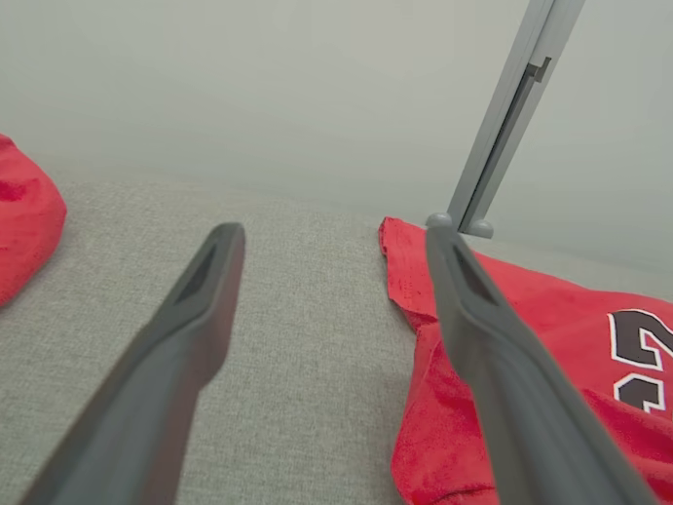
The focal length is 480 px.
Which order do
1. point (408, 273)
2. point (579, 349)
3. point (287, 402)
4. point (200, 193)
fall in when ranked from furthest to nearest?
point (200, 193), point (408, 273), point (579, 349), point (287, 402)

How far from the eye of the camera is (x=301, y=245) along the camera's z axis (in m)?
0.370

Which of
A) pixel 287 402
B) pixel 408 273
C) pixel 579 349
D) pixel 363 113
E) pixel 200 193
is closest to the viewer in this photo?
pixel 287 402

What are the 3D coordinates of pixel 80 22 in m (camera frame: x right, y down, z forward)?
(-0.350, -0.313, 0.623)

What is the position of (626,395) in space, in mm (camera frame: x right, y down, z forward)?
(168, 82, 275)

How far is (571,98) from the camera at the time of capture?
2.147ft

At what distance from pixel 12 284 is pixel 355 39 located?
51.2 centimetres

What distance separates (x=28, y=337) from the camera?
0.247 meters

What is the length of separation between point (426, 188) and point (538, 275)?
0.392 m

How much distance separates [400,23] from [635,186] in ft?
1.477

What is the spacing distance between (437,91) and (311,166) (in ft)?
0.717

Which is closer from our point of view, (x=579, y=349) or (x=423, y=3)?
(x=579, y=349)

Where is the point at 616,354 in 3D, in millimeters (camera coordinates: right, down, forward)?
(170, 62, 289)

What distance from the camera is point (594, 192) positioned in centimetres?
73.3

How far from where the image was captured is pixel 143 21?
2.032ft

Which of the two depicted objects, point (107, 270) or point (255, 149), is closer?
point (107, 270)

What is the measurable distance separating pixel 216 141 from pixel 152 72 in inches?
5.13

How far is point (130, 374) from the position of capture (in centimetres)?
7.1

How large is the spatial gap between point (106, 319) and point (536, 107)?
628mm

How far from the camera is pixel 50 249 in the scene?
287mm

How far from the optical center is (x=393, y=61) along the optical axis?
0.632m

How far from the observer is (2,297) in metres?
0.252

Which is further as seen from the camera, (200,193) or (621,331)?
(200,193)
